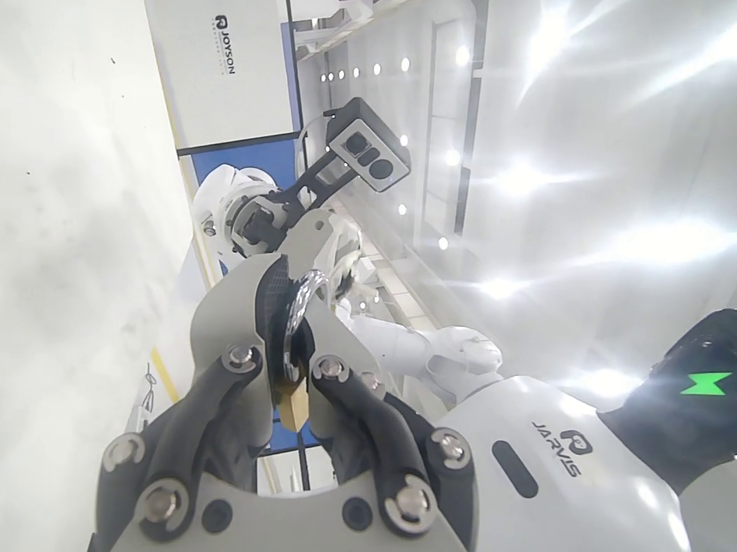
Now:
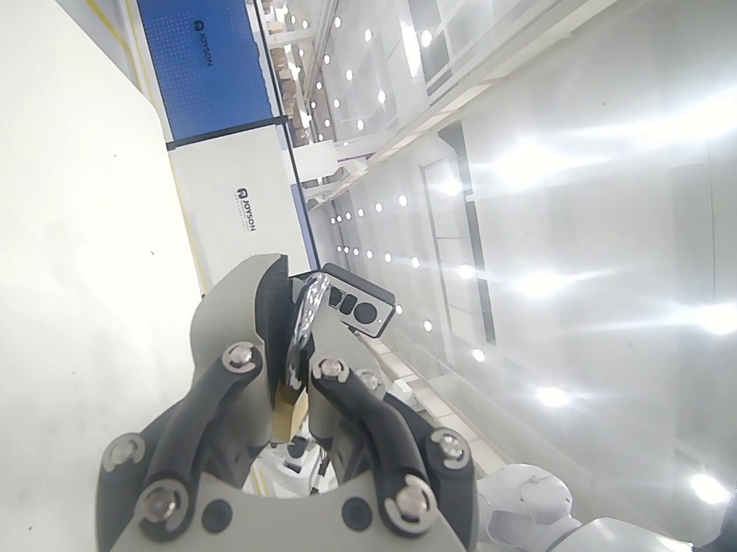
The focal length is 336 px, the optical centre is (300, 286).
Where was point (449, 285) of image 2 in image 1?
[433, 170]
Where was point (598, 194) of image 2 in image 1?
[608, 94]
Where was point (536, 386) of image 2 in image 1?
[487, 276]
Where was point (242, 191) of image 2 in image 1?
[221, 19]
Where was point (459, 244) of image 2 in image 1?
[453, 127]
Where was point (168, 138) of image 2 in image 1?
out of view
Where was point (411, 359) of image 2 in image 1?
[380, 240]
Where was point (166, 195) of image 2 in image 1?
out of view
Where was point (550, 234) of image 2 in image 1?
[547, 129]
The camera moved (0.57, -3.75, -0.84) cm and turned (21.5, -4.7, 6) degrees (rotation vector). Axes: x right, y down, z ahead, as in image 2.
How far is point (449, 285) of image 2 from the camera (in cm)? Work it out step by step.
In image 1: (433, 170)
Lens distortion: small
With the camera's turn undone = (433, 170) rotated by (-21.5, 4.7, -6) degrees = (450, 285)
Parallax in x = 450 - 449 = 1 px, too small to triangulate
Estimated depth ≈ 558.4 cm
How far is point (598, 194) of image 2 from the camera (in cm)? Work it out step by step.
In image 1: (608, 94)
Lens distortion: too large to triangulate
Estimated depth ≈ 330.6 cm
